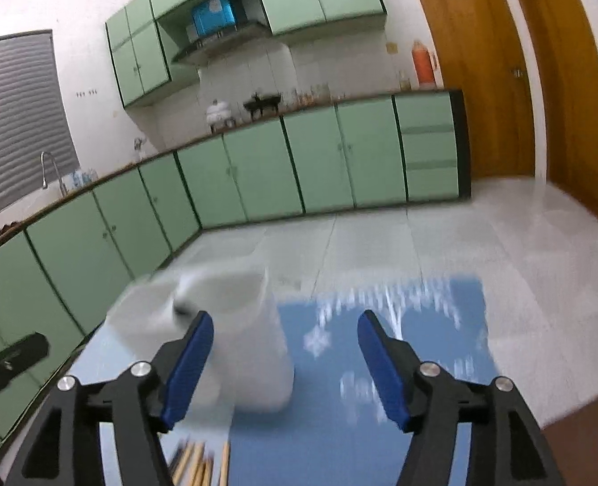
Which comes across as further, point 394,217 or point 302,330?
point 394,217

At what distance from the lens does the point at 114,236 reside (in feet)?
4.539

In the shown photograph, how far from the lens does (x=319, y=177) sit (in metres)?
1.824

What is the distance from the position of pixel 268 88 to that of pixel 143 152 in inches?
50.50

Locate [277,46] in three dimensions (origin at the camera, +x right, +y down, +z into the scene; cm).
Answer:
(-15.9, -165.3, 186.4)

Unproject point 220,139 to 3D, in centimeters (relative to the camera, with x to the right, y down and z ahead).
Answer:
(-56.8, -75.9, 184.7)

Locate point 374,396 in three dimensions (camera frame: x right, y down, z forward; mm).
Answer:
(69, 138, 212)

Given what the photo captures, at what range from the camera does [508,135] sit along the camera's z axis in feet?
5.652

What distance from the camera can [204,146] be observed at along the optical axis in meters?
1.902

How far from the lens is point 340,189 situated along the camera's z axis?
183.2 cm

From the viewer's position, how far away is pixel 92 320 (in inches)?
46.66

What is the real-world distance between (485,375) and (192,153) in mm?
2194

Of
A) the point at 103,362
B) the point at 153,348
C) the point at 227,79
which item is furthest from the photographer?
the point at 227,79

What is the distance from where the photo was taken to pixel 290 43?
173.7 centimetres

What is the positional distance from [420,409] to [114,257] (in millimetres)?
1736

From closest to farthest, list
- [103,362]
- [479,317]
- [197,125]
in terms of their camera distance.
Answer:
[479,317]
[103,362]
[197,125]

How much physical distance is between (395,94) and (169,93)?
2039mm

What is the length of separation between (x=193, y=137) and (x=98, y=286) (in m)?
1.762

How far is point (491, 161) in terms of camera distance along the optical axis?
188.6 cm

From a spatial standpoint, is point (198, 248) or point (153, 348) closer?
point (153, 348)

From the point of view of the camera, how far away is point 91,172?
168.3 centimetres

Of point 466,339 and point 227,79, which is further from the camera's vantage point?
point 227,79

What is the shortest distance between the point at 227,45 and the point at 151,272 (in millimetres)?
1838
